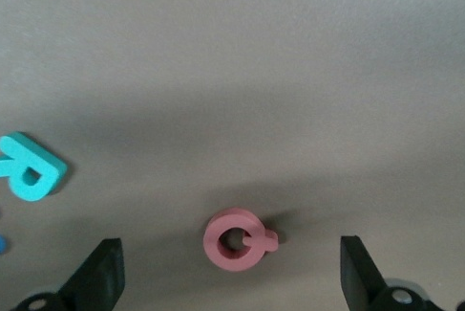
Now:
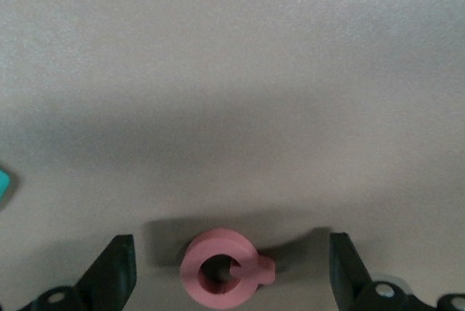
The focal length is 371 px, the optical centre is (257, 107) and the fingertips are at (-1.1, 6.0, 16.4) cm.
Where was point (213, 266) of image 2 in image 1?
[230, 236]
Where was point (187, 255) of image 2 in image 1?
[208, 228]
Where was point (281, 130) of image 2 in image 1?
[284, 120]
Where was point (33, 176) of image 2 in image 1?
[85, 164]
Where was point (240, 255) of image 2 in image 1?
[251, 228]
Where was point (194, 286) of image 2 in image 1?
[214, 253]
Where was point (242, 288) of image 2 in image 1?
[252, 254]
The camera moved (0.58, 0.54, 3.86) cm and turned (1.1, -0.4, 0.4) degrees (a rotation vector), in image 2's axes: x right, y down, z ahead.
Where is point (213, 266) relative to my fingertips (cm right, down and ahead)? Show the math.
Same point in image 1: (230, 236)
Lens distortion: small
With the camera's turn undone = (230, 236) rotated by (-1.1, 0.4, -0.4) degrees = (233, 244)
Disparity in y = 244 - 266 = -22 px
Pixels from centre = 244 - 107 = 137 px
Depth = (focal length × move down - pixels from centre × move ahead) / disparity = (371 × 0.54 - 137 × 3.86) / (-22) = (200.34 - 528.82) / (-22) = -328.48 / (-22) = 14.9 cm
Right of the camera = (x - centre x) × depth / focal length = (213 - 257) × 14.9 / 371 = -1.8 cm
Down from the camera = (y - centre y) × depth / focal length = (266 - 107) × 14.9 / 371 = 6.4 cm
Offset = (right, down, depth) - fingertips = (-1.8, 6.4, 14.9) - (-1.1, 6.0, 16.4) = (-0.7, 0.4, -1.5) cm
Between the fingers? yes
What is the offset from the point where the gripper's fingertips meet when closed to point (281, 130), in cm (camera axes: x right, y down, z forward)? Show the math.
Same point in image 1: (284, 120)
Lens distortion: small
With the camera's turn undone = (284, 120) rotated by (-1.1, 0.4, -0.4) degrees = (287, 127)
Disparity in x = 287 - 281 = 6 px, too small to triangulate
Estimated depth ≈ 14.9 cm
Right of the camera = (x - centre x) × depth / focal length = (281 - 257) × 14.9 / 371 = 1.0 cm
Down from the camera = (y - centre y) × depth / focal length = (130 - 107) × 14.9 / 371 = 0.9 cm
Offset = (right, down, depth) - fingertips = (1.0, 0.9, 14.9) - (-1.1, 6.0, 16.4) = (2.1, -5.1, -1.5) cm
Between the fingers? no
